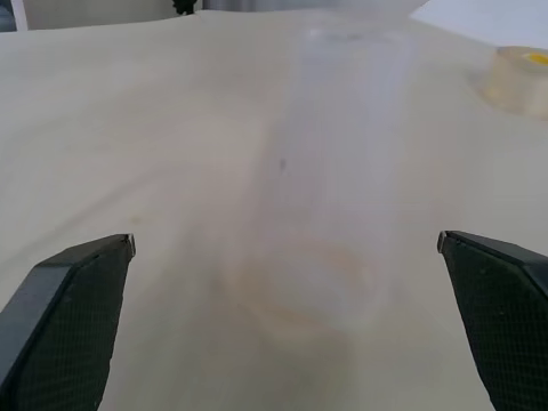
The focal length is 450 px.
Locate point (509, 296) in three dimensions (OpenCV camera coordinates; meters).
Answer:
(0.040, 0.015, 0.076)

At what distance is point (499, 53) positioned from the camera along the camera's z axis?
460 mm

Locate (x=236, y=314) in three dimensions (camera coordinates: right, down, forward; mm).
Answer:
(-16, 47, 194)

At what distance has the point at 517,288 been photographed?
2.90 inches

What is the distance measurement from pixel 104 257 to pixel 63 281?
1.6 cm

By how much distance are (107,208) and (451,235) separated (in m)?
0.206

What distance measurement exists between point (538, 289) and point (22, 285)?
3.17 inches

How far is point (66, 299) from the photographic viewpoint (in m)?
0.067

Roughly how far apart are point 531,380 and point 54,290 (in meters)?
0.075

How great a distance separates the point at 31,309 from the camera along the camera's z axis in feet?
0.208

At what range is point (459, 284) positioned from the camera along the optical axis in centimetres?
9.6

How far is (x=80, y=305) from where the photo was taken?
0.072 m

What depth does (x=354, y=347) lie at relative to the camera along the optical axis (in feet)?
0.590

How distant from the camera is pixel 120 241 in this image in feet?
0.319

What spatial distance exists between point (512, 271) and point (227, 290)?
5.80 inches

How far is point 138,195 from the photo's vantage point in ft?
0.884

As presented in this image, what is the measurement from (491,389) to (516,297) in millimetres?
20

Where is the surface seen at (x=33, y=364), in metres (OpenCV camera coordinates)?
(-0.032, 0.021, 0.058)
